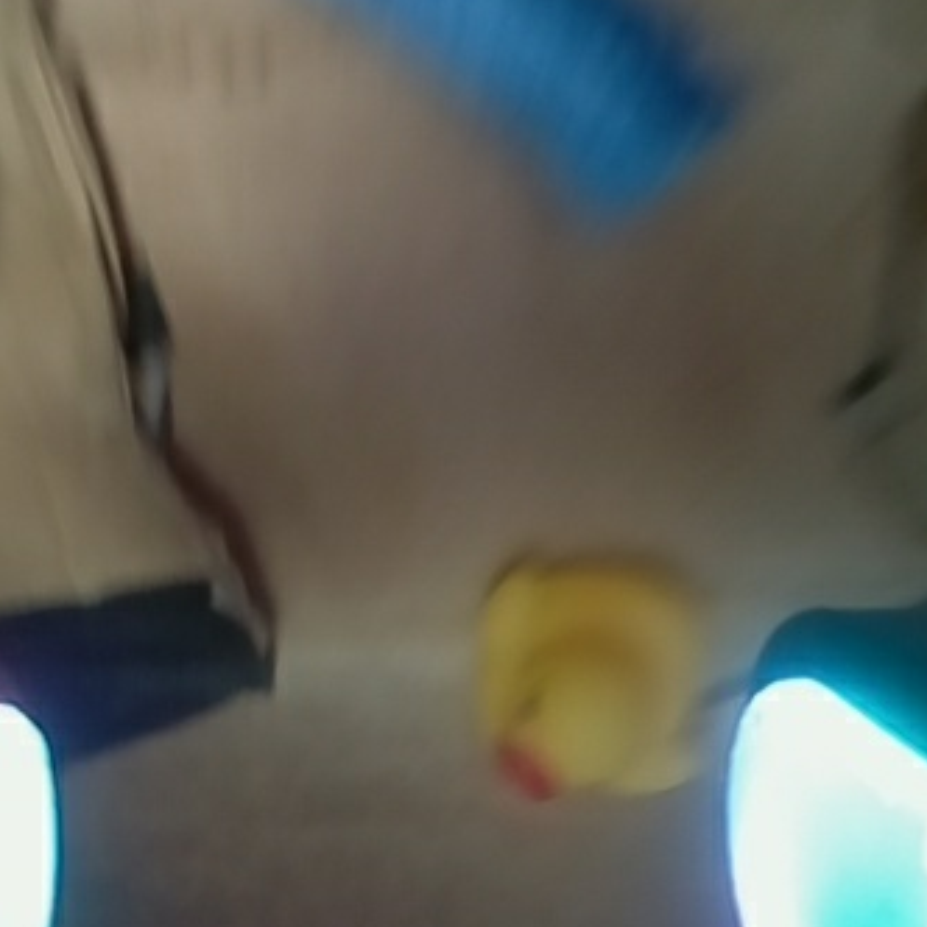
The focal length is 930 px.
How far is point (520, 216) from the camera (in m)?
0.13
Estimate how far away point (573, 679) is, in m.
0.15
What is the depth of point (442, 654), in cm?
15.1
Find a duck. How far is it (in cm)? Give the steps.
Pixel: (590, 677)
Opposite edges: (476, 677), (696, 677)
Size in the image = 696 - 476 = 220 px
Actual size ≈ 3.6 cm
Distance from the camera = focal length · actual size / size in the image = 930 · 3.6 / 220 = 15.2 cm
